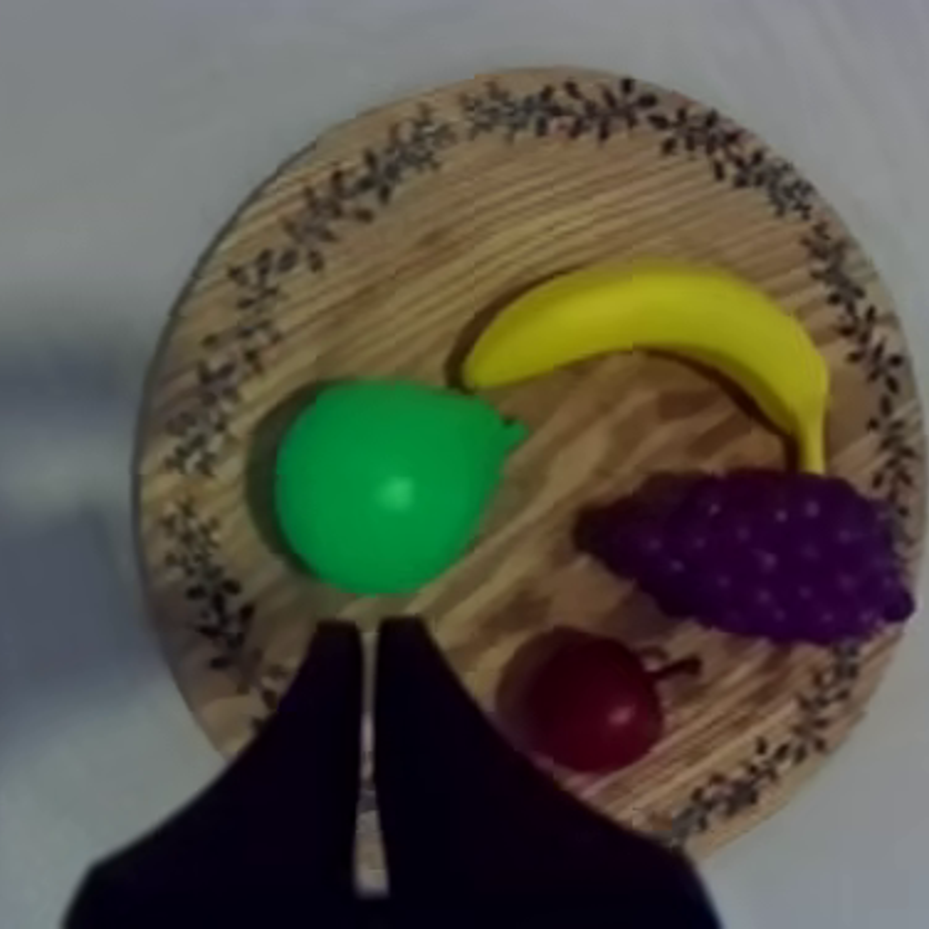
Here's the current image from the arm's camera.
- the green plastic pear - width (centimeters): 6.6
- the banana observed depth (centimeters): 32.3
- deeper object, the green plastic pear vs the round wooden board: round wooden board
